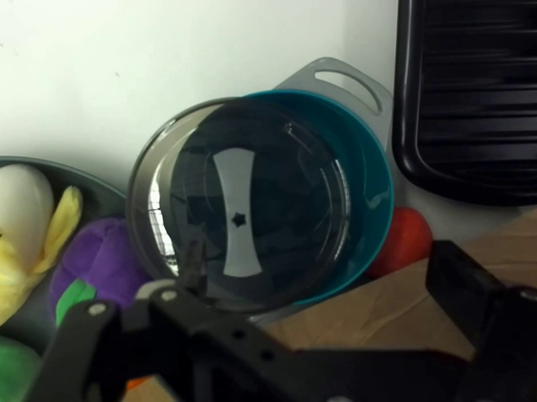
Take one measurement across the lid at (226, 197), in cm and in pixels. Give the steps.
Physical size ≈ 11.0 cm
Endpoints: (140, 156), (340, 251)
Size in pixels = √((340 − 140)² + (251 − 156)²) = 221 px
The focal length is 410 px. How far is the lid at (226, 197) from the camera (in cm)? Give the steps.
Depth = focal length × physical size / size in pixels = 410 × 11.0 / 221 = 20.4 cm
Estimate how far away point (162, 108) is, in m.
0.281
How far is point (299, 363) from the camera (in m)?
0.081
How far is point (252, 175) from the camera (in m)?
0.193
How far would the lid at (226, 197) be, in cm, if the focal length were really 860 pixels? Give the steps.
Depth = focal length × physical size / size in pixels = 860 × 11.0 / 221 = 42.8 cm
